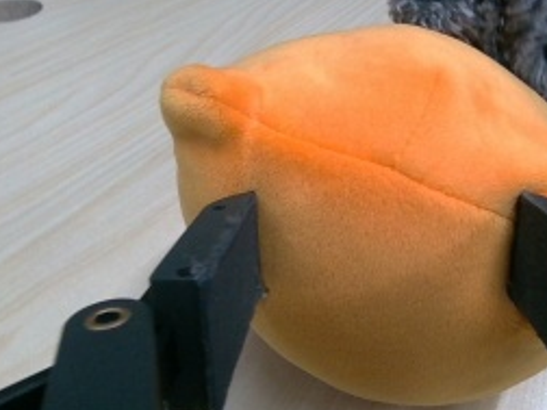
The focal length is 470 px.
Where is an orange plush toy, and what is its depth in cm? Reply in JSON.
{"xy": [387, 139], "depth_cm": 9.4}
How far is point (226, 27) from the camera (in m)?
0.361
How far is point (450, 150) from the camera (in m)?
0.094
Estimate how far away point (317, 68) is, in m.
0.099
